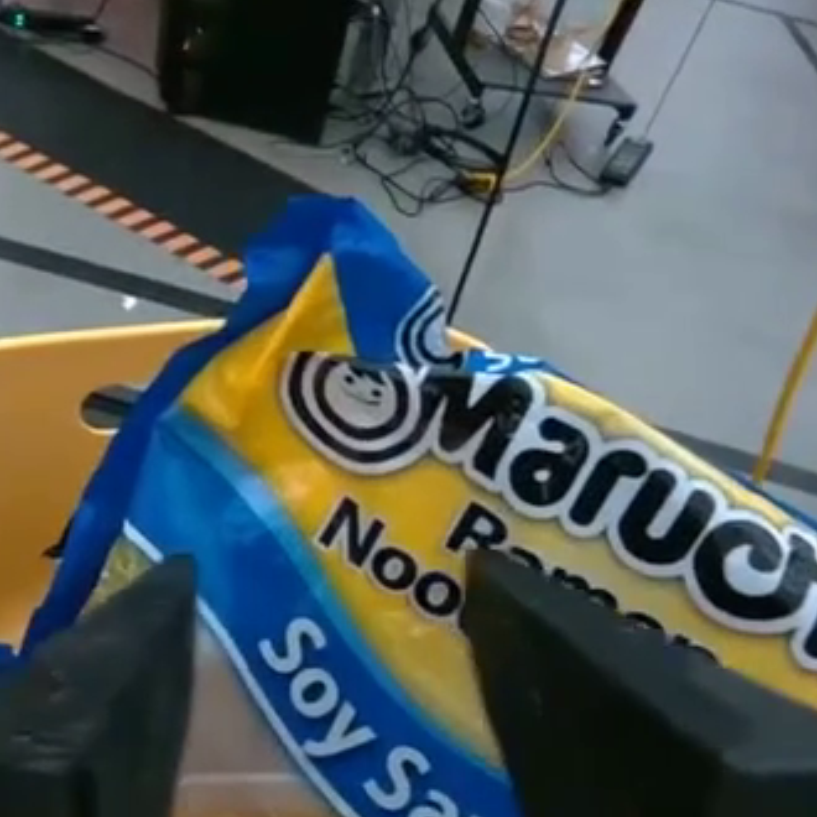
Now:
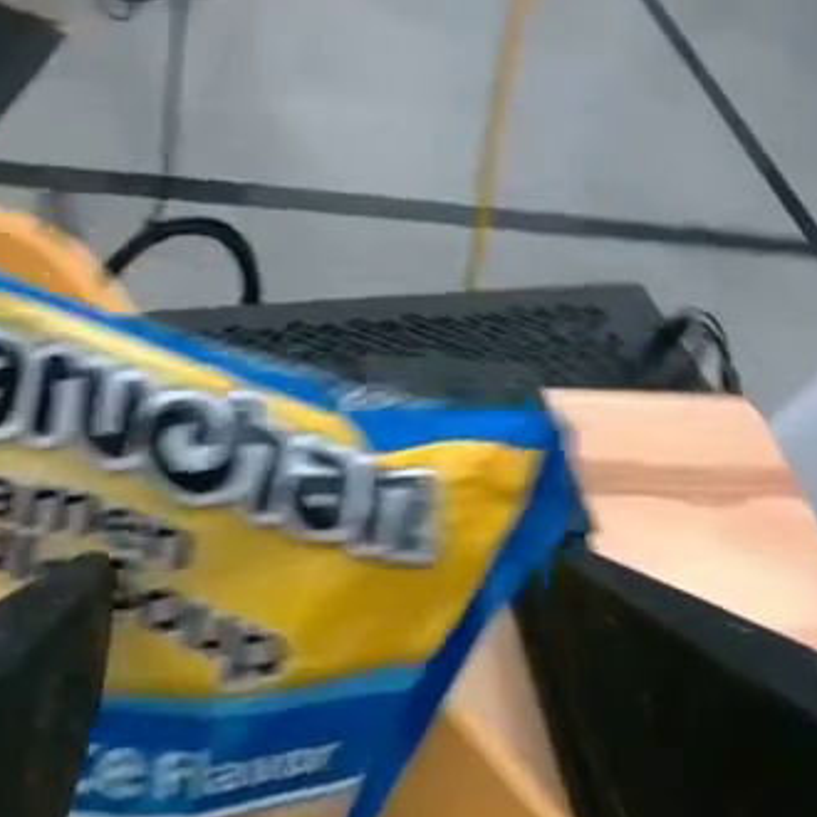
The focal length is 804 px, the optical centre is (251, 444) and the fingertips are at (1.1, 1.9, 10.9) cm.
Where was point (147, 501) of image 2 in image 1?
[671, 613]
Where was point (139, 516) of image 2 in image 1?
[657, 626]
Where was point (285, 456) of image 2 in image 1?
out of view
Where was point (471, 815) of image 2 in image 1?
out of view
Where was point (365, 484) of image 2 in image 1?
out of view
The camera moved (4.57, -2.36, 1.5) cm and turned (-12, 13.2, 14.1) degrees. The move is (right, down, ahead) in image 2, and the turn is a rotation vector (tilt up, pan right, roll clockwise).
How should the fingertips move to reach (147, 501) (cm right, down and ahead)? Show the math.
In image 1: (671, 613)
Lens distortion: small
Corrected for the turn = (671, 613) rotated by (12, -13.2, -14.1) degrees = (461, 361)
Disparity in x = 461 - 147 = 314 px
Pixels from centre = 461 - 251 = 210 px
Depth = (focal length · move right - pixels from centre · move ahead) / disparity = (804 · 4.57 - 210 · 1.5) / 314 = (3674.28 - 315) / 314 = 3359.28 / 314 = 10.7 cm
Right of the camera = (x - centre x) · depth / focal length = (147 - 251) · 10.7 / 804 = -1.4 cm
Down from the camera = (y - centre y) · depth / focal length = (501 - 444) · 10.7 / 804 = 0.8 cm
Offset = (right, down, depth) - fingertips = (-1.4, 0.8, 10.7) - (1.1, 1.9, 10.9) = (-2.5, -1.1, -0.2) cm
Between the fingers? maybe
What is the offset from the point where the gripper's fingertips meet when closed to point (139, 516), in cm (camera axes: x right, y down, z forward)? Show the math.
In image 1: (657, 626)
Lens distortion: small
Corrected for the turn = (657, 626) rotated by (12, -13.2, -14.1) degrees = (452, 375)
Disparity in x = 452 - 139 = 313 px
Pixels from centre = 452 - 251 = 201 px
Depth = (focal length · move right - pixels from centre · move ahead) / disparity = (804 · 4.57 - 201 · 1.5) / 313 = (3674.28 - 301.5) / 313 = 3372.78 / 313 = 10.8 cm
Right of the camera = (x - centre x) · depth / focal length = (139 - 251) · 10.8 / 804 = -1.5 cm
Down from the camera = (y - centre y) · depth / focal length = (516 - 444) · 10.8 / 804 = 1.0 cm
Offset = (right, down, depth) - fingertips = (-1.5, 1.0, 10.8) - (1.1, 1.9, 10.9) = (-2.6, -0.9, -0.1) cm
Between the fingers? maybe
